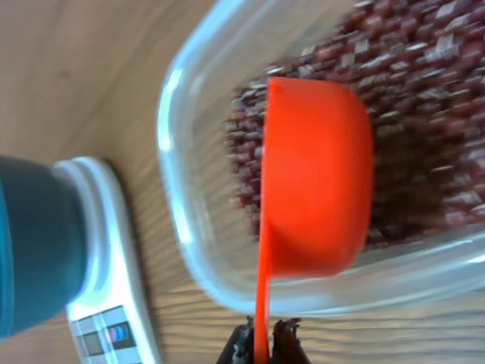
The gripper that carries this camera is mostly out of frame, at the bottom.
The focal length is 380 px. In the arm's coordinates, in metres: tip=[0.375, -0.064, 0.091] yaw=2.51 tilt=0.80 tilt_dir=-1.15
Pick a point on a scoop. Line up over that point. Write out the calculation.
Scoop: pixel (316, 173)
Going straight down, the gripper lands at: (418, 279)
Offset right in the image ≈ 0.009 m, after correcting for the viewing angle (in raw pixels, the point is left of the landing spot)
Offset up in the image ≈ 0.044 m
Image right, in the arm's axes = (cos(yaw), sin(yaw)) = (cos(2.51), sin(2.51)) = (-0.807, 0.590)
Image up, in the arm's axes = (-sin(yaw), cos(yaw)) = (-0.590, -0.807)
Move = offset right × image right + offset up × image up = 0.009 × (-0.807, 0.590) + 0.044 × (-0.590, -0.807) = (-0.033, -0.030) m
New position = tip + move = (0.375, -0.064) + (-0.033, -0.030) = (0.342, -0.094) m
Distance to move = √((-0.033)² + (-0.030)²) = 0.045 m
Already lined up (within 0.02 m)? 0.045 ≥ 0.02, so no
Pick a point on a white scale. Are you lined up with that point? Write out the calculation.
White scale: pixel (106, 310)
Going straight down, the gripper lands at: (418, 279)
Offset right in the image ≈ -0.289 m
Offset up in the image ≈ -0.079 m
Image right, in the arm's axes = (cos(yaw), sin(yaw)) = (cos(2.51), sin(2.51)) = (-0.807, 0.590)
Image up, in the arm's axes = (-sin(yaw), cos(yaw)) = (-0.590, -0.807)
Move = offset right × image right + offset up × image up = -0.289 × (-0.807, 0.590) + (-0.079) × (-0.590, -0.807) = (0.280, -0.107) m
New position = tip + move = (0.375, -0.064) + (0.280, -0.107) = (0.655, -0.171) m
Distance to move = √(0.280² + (-0.107)²) = 0.300 m
Lined up (within 0.02 m)? 0.300 ≥ 0.02, so no
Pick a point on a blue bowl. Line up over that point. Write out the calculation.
Blue bowl: pixel (26, 226)
Going straight down, the gripper lands at: (418, 279)
Offset right in the image ≈ -0.266 m
Offset up in the image ≈ 0.008 m
Image right, in the arm's axes = (cos(yaw), sin(yaw)) = (cos(2.51), sin(2.51)) = (-0.807, 0.590)
Image up, in the arm's axes = (-sin(yaw), cos(yaw)) = (-0.590, -0.807)
Move = offset right × image right + offset up × image up = -0.266 × (-0.807, 0.590) + 0.008 × (-0.590, -0.807) = (0.210, -0.163) m
New position = tip + move = (0.375, -0.064) + (0.210, -0.163) = (0.585, -0.227) m
Distance to move = √(0.210² + (-0.163)²) = 0.266 m
Already lined up (within 0.02 m)? 0.266 ≥ 0.02, so no
